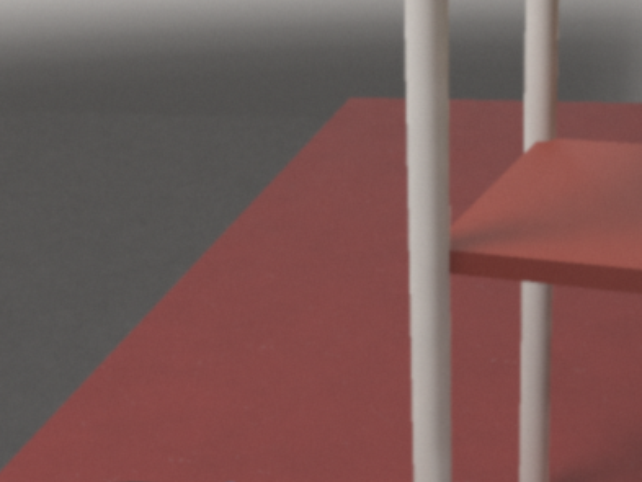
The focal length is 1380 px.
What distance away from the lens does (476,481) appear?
106.4 cm

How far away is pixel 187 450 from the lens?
3.722 feet

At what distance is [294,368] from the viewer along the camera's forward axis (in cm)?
127.9

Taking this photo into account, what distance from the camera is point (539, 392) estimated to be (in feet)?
3.253

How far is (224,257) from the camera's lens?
5.174 feet
